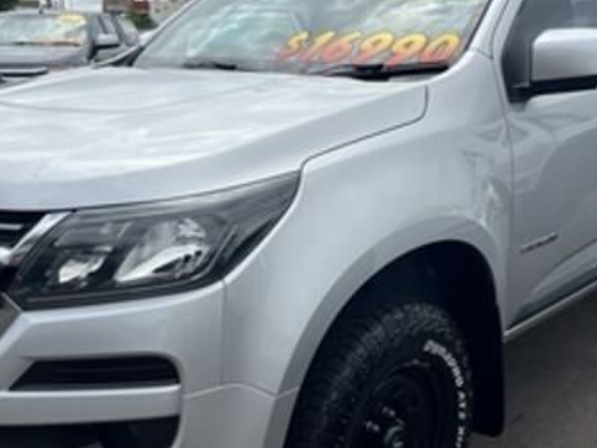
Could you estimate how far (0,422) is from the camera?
2008mm

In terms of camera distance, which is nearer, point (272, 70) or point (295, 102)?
point (295, 102)

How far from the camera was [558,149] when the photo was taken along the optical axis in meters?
3.15

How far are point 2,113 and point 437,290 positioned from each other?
4.41 feet

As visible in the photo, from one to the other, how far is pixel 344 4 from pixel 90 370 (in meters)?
1.84

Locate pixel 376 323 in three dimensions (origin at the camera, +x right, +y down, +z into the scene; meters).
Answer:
(0.20, 0.25, 2.36)

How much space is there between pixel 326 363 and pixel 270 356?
26 centimetres

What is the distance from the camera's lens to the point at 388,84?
2683mm

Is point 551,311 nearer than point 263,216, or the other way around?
point 263,216

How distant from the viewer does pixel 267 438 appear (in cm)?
208

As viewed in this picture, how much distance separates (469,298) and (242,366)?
41.2 inches

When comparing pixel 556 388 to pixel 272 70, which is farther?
pixel 556 388

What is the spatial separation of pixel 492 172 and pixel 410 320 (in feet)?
2.00

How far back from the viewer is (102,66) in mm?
3703

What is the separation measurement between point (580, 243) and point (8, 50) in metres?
9.27

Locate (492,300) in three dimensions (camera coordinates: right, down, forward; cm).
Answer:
(59, 23, 282)

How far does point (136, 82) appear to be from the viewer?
10.1ft

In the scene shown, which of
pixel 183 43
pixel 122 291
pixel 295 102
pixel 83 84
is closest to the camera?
pixel 122 291

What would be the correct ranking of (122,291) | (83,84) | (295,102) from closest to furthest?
(122,291)
(295,102)
(83,84)

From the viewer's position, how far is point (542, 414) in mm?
3747

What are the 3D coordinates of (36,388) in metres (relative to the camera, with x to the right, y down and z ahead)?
(-0.56, 0.35, 1.99)

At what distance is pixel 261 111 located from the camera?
2.44m

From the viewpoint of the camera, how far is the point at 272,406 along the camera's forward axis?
2065 mm
